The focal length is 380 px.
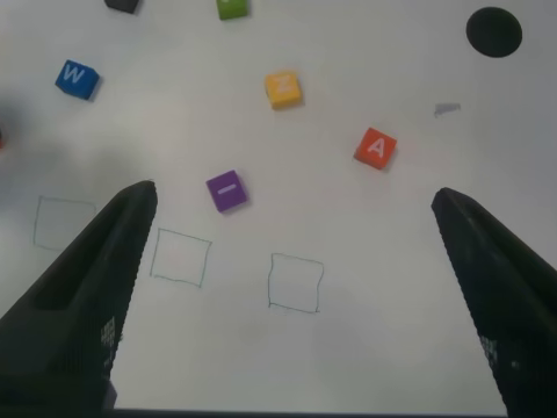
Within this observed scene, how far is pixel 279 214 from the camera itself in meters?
0.366

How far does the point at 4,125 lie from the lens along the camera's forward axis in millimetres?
373

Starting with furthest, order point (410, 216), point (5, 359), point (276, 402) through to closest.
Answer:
1. point (410, 216)
2. point (276, 402)
3. point (5, 359)

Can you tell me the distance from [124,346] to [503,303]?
0.332m

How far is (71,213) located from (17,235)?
0.182 ft

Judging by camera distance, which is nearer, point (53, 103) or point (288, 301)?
point (288, 301)

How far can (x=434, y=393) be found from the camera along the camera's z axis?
0.343 m

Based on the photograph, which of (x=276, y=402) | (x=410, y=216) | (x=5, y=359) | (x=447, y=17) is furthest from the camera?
(x=447, y=17)

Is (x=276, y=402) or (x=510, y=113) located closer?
(x=276, y=402)

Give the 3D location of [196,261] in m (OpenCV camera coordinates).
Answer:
(-0.078, 0.050, 0.355)

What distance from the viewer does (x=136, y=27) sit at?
394 mm

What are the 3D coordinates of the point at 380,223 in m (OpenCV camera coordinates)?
(0.098, 0.014, 0.368)

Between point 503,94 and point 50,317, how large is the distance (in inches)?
17.62

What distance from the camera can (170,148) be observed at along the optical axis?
1.225 feet

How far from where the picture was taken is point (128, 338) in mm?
341

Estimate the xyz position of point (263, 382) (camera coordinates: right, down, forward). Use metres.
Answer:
(-0.013, 0.158, 0.339)

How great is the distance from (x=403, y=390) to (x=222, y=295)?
0.611 ft

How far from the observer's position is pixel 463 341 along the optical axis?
1.154 feet

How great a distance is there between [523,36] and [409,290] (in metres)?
0.299

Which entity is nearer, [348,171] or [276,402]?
[276,402]

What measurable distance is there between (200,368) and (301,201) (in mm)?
182

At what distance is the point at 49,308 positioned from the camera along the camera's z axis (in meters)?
0.077

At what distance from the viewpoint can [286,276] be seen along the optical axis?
35.6cm
